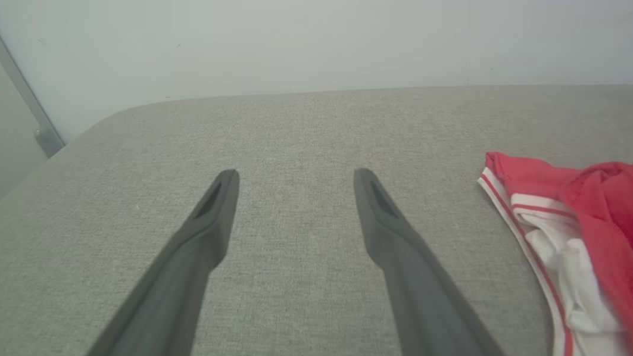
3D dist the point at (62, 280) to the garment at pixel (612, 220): 35.5 centimeters.
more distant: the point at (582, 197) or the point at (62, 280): The point at (62, 280).
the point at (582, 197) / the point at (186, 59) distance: 65.3 centimeters.
